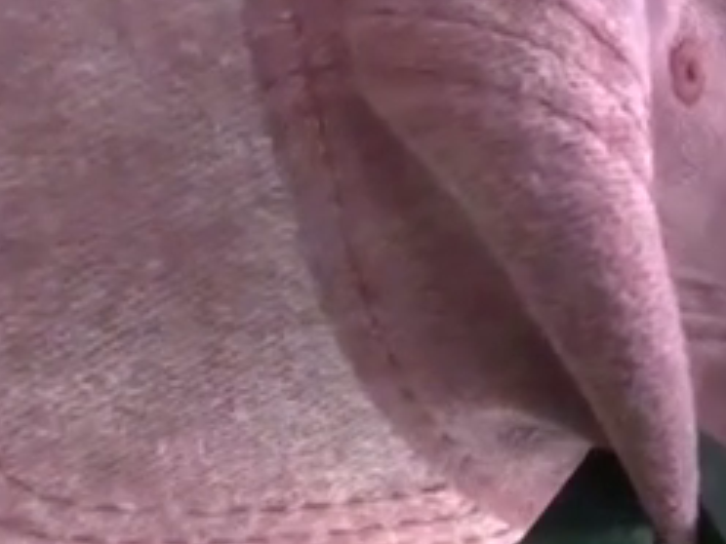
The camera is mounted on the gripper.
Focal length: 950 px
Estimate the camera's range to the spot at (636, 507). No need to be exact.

3 inches

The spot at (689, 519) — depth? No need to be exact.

3 inches

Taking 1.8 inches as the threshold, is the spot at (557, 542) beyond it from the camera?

Yep

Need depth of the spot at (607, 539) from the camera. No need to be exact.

3 inches

